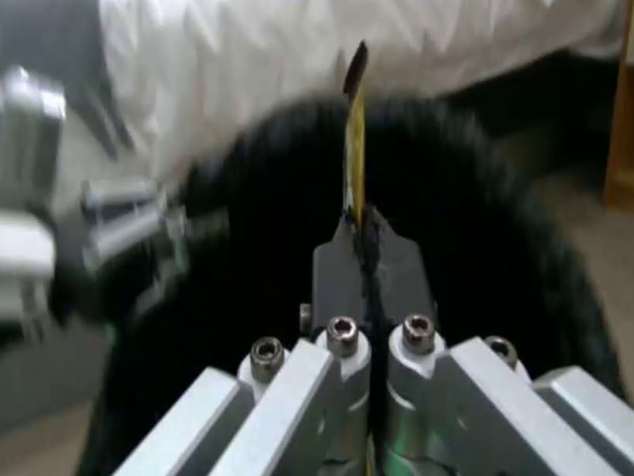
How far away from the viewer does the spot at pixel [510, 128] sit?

Close to 93.2 centimetres.

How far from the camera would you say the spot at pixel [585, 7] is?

Close to 78.5 centimetres.

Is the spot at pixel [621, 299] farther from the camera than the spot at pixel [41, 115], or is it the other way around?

The spot at pixel [621, 299] sits farther back.

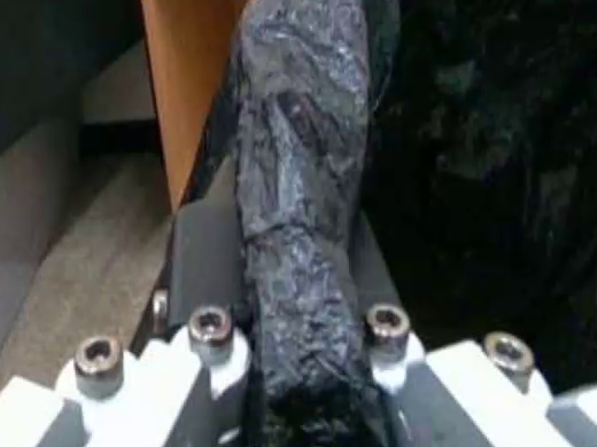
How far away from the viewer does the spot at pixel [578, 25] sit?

Close to 19.3 centimetres.

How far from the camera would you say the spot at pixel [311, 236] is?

Close to 9.8 centimetres.

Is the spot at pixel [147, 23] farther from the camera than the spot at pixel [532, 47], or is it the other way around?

The spot at pixel [147, 23] sits farther back.

